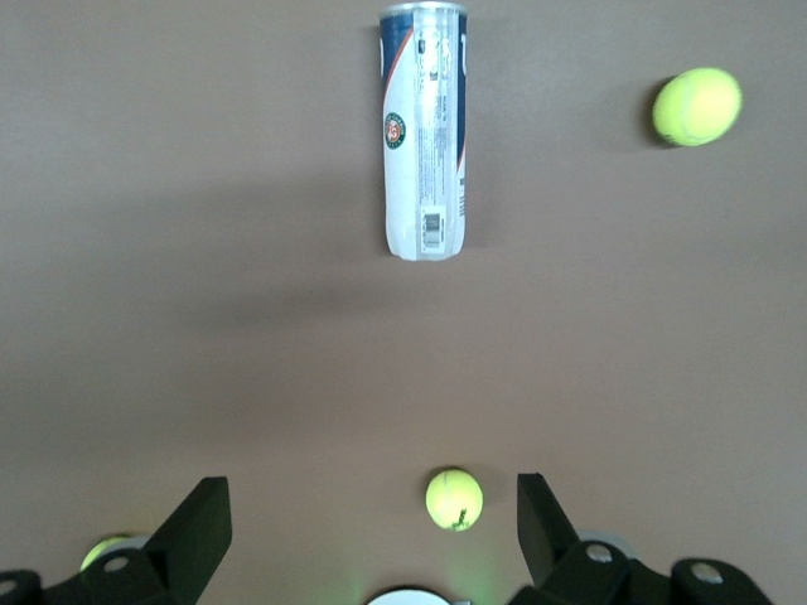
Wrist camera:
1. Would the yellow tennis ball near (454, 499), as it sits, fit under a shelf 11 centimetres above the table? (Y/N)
Y
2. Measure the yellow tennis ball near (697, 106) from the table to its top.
About 5.5 centimetres
